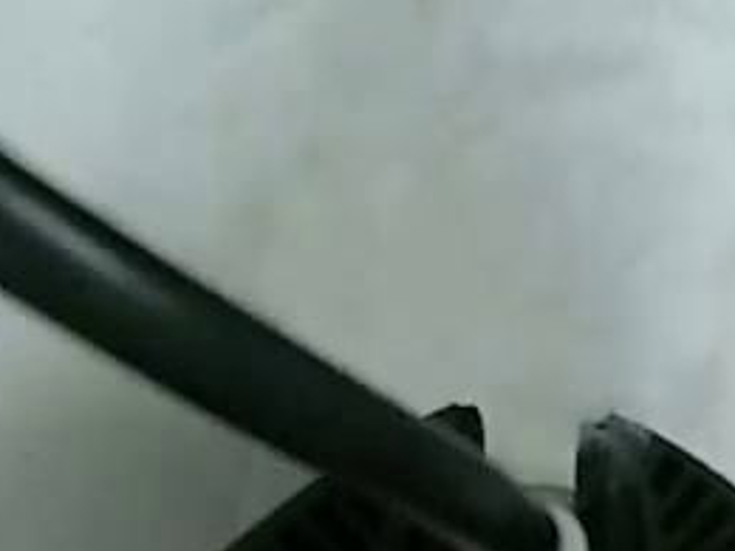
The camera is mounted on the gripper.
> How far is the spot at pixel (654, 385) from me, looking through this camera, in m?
0.144 m
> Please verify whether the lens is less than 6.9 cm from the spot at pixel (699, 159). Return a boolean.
false
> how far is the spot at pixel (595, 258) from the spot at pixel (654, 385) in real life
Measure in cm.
1.6 cm
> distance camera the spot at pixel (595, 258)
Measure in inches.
5.8 in
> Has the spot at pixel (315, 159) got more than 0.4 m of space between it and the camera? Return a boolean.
false
